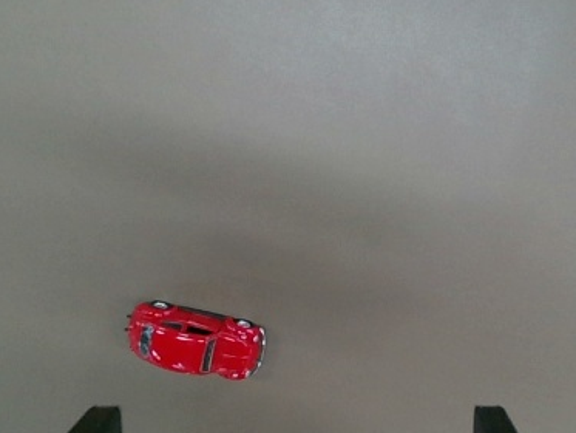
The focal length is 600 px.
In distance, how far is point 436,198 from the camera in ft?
1.26

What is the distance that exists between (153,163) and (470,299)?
0.23m

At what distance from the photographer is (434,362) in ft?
1.37

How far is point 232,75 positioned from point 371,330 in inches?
7.65

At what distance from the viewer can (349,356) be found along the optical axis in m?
0.42

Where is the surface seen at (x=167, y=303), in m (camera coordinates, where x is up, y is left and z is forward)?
(-0.057, 0.078, 0.402)

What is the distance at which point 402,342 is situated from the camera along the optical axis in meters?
0.41

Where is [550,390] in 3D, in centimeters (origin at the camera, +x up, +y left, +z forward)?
(-12.3, -18.6, 41.3)

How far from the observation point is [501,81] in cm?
36.4

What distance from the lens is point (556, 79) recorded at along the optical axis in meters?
0.36

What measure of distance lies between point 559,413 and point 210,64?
0.34 m

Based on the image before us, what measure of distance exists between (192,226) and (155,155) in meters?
0.05

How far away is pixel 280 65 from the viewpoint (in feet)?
1.21

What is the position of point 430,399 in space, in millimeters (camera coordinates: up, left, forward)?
(-130, -102, 424)

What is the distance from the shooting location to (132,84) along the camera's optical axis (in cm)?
37.5

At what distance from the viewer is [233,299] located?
1.359ft

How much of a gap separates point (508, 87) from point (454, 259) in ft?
0.39

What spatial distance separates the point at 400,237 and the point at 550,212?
0.328ft
